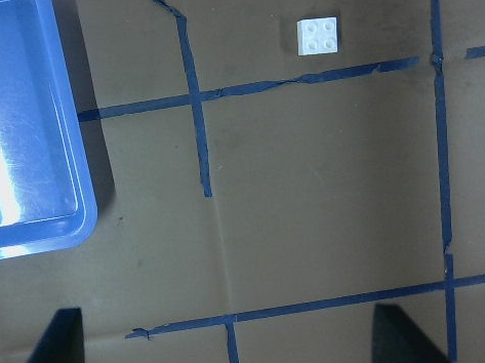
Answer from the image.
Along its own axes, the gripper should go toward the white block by 4.0 in to the right and 5.3 in up.
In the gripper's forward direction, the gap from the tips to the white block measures 11.2 in.
